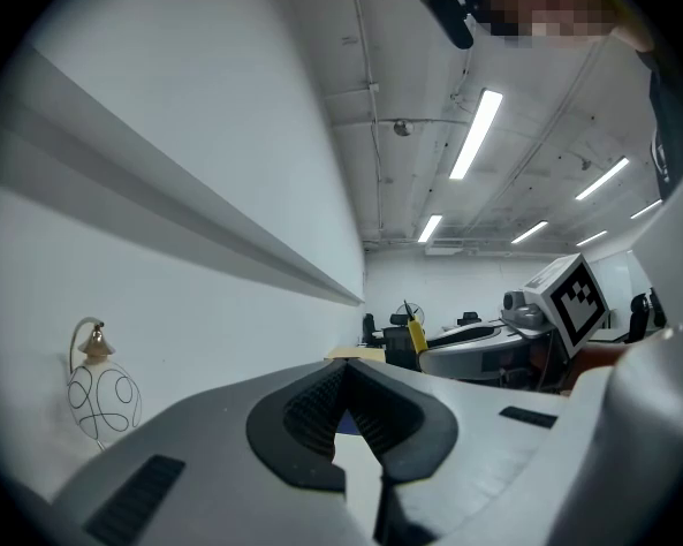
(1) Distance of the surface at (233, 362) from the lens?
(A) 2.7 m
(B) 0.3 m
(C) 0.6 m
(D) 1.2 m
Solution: (C) 0.6 m
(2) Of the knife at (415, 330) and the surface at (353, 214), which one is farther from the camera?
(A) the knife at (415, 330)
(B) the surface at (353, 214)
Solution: (B) the surface at (353, 214)
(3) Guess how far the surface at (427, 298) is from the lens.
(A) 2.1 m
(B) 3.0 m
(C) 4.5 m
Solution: (C) 4.5 m
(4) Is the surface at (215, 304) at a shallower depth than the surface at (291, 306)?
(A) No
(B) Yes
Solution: (B) Yes
